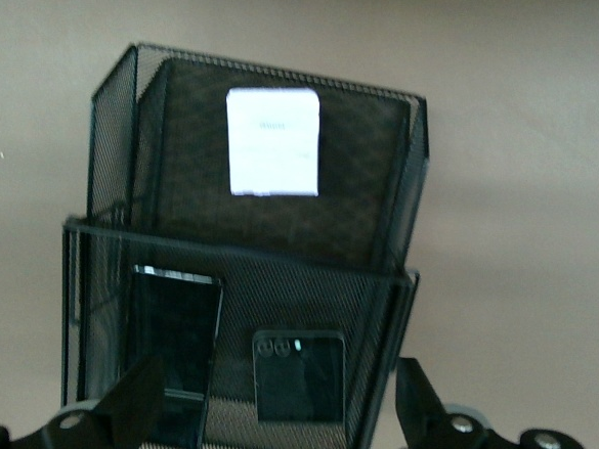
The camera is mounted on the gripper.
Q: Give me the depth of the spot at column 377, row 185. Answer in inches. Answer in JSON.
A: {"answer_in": 16}
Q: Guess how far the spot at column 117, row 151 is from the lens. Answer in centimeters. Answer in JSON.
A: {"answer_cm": 31}
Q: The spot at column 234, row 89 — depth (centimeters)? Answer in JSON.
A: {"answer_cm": 39}
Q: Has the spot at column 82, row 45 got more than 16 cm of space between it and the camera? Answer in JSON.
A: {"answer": true}
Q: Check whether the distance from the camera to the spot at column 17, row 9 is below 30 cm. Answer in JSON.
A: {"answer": false}
